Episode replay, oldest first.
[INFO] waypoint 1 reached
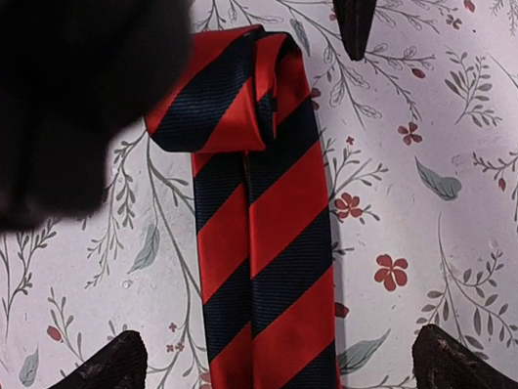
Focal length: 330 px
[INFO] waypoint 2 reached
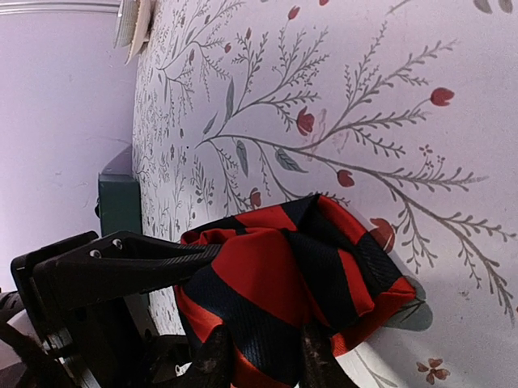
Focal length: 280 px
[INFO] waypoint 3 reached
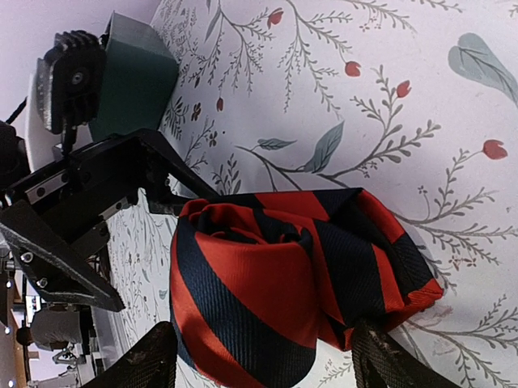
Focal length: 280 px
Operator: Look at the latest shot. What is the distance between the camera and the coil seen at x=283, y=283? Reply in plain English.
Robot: Seen from the camera, the coil seen at x=283, y=283 lies at a depth of 7.6 centimeters.
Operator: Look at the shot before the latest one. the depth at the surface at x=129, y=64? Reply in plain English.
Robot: The range from the camera to the surface at x=129, y=64 is 60.5 centimeters.
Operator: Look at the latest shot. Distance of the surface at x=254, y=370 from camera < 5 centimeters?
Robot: No.
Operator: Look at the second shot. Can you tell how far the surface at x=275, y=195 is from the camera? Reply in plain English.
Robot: The camera is separated from the surface at x=275, y=195 by 13.2 centimeters.
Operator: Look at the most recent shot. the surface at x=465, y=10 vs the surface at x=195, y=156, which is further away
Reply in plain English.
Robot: Checking the surface at x=465, y=10 against the surface at x=195, y=156, the farther from the camera turns out to be the surface at x=195, y=156.
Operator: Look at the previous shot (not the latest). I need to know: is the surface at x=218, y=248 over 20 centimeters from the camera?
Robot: No.
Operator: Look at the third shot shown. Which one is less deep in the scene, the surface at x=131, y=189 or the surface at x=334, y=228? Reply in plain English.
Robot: Between the surface at x=131, y=189 and the surface at x=334, y=228, the one that comes first in depth is the surface at x=334, y=228.
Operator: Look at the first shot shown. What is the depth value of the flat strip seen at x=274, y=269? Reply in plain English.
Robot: From the lens, the flat strip seen at x=274, y=269 is about 13.6 centimeters away.
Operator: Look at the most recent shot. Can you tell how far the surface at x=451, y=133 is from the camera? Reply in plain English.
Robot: By my estimate, the surface at x=451, y=133 is 7.8 centimeters from the camera.
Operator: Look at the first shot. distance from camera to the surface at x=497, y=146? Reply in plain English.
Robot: The estimated depth of the surface at x=497, y=146 from the camera is 14.5 centimeters.
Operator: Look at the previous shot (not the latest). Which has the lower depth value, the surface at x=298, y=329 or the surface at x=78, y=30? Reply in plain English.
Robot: Of the surface at x=78, y=30 and the surface at x=298, y=329, the one nearer the lens is the surface at x=298, y=329.
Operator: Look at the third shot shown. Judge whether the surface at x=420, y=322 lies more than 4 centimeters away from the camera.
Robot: Yes.
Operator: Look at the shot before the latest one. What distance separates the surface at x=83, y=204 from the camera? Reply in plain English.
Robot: The distance from the camera to the surface at x=83, y=204 is 62.9 centimeters.
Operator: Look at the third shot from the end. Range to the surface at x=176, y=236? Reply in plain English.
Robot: By my estimate, the surface at x=176, y=236 is 15.3 centimeters from the camera.
